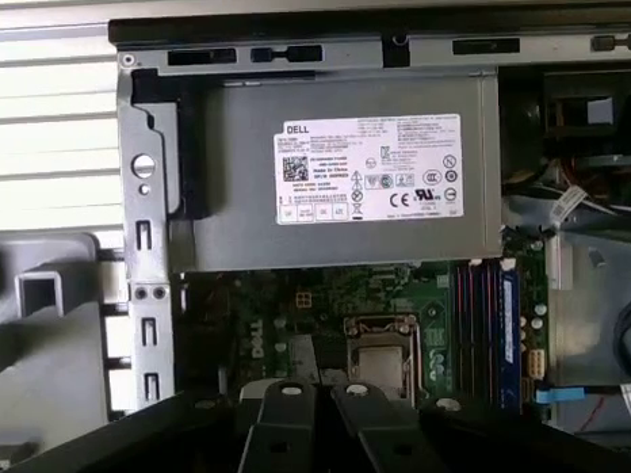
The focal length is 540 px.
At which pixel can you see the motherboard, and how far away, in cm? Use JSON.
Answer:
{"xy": [271, 312], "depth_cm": 37.1}

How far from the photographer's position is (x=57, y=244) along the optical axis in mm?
362

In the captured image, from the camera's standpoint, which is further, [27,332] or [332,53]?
[27,332]

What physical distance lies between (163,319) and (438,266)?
223 mm

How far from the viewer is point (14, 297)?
362 millimetres

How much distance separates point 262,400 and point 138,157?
117 mm

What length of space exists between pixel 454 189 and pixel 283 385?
132 millimetres

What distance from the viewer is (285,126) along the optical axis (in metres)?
0.218

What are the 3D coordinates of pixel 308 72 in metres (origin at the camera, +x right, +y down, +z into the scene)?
(-0.003, -0.065, 0.209)

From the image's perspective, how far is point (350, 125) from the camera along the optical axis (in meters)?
0.221

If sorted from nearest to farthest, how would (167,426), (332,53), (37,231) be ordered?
(167,426)
(332,53)
(37,231)

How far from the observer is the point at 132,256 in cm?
20.4

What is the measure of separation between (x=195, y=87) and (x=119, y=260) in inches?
7.86

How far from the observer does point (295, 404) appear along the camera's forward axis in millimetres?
115

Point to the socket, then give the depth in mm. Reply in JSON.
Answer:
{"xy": [379, 346], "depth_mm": 376}

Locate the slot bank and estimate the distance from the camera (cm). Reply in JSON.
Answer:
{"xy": [490, 317], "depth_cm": 37.3}

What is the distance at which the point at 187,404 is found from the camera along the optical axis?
0.370 ft

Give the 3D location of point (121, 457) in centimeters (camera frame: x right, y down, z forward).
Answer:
(-3.4, 3.9, 9.2)

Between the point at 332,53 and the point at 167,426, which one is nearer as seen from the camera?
the point at 167,426

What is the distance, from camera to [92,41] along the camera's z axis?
352 mm
